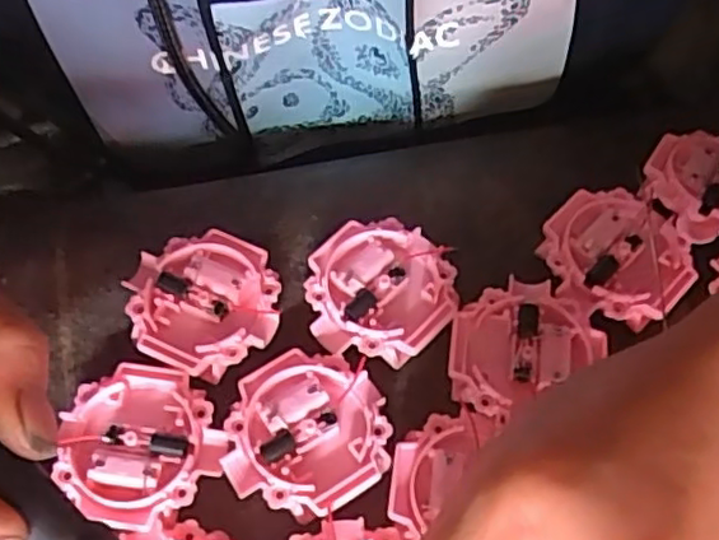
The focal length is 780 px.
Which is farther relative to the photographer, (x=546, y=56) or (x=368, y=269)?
(x=546, y=56)

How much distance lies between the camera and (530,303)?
0.275 meters

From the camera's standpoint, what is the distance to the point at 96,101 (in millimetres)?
318

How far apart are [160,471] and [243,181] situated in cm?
13.5

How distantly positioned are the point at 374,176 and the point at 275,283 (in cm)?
7.6

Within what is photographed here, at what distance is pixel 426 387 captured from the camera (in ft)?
0.900

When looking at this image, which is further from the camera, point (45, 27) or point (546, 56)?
point (546, 56)

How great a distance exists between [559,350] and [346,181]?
113mm

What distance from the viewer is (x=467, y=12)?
0.937 ft

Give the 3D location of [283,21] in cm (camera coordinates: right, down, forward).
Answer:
(-2.9, -9.4, 29.2)

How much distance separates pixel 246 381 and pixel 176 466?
0.036 meters

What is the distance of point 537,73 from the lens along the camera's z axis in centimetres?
33.8

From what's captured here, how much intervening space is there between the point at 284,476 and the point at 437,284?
0.284ft

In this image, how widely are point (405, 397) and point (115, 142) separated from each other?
0.177 m

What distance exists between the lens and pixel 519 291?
28.0cm

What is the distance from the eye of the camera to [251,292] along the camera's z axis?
27.7 cm

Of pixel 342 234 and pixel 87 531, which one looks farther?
pixel 342 234

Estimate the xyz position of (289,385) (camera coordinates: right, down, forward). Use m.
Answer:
(-0.024, 0.039, 0.261)

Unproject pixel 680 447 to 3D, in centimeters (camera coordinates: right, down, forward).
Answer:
(6.9, 3.8, 17.0)

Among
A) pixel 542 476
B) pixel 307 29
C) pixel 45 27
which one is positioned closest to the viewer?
pixel 542 476

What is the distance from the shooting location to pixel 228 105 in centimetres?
32.9

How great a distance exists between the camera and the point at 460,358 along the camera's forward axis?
10.47 inches

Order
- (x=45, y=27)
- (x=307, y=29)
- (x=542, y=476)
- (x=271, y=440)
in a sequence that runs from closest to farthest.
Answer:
(x=542, y=476) < (x=271, y=440) < (x=45, y=27) < (x=307, y=29)
